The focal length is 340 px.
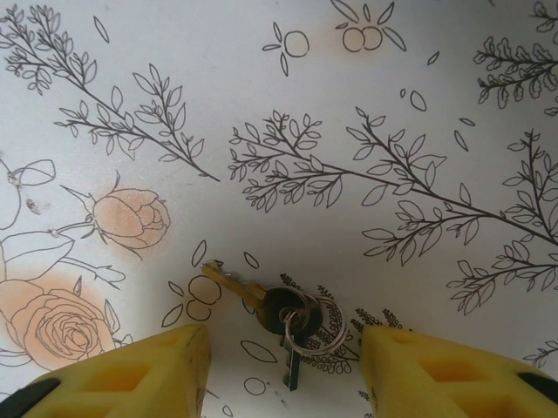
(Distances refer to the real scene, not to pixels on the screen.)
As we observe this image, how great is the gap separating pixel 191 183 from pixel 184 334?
3.7 cm

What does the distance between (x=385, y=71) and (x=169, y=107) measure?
0.050 m

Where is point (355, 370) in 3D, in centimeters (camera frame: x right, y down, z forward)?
(2.1, 4.5, 9.4)

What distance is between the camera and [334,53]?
0.076 meters

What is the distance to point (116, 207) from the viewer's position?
0.085m

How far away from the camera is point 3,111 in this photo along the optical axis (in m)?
0.080

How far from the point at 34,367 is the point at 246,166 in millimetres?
83

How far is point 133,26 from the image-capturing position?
75 millimetres

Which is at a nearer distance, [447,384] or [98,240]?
[447,384]

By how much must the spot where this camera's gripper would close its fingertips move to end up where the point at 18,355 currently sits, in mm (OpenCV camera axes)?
(-75, 6, 1)

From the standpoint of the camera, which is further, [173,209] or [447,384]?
[173,209]

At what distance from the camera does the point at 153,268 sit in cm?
8.8

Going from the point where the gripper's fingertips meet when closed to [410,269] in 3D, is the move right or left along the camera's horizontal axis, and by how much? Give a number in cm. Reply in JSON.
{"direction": "right", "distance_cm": 3.2}

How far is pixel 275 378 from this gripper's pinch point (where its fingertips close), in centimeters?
1.3

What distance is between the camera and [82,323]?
0.302 ft

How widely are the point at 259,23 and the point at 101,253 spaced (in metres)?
0.068

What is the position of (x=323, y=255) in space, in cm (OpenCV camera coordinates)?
(1.1, 1.2, 8.7)

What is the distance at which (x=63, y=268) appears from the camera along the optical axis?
0.089 m

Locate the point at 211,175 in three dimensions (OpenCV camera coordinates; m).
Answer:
(-0.017, -0.008, 0.083)

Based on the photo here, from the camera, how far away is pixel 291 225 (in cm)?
8.5

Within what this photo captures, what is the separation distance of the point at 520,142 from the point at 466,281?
3.7 cm

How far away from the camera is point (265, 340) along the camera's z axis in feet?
0.304

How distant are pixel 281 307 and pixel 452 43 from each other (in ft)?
0.245

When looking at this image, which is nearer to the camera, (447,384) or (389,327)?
(447,384)
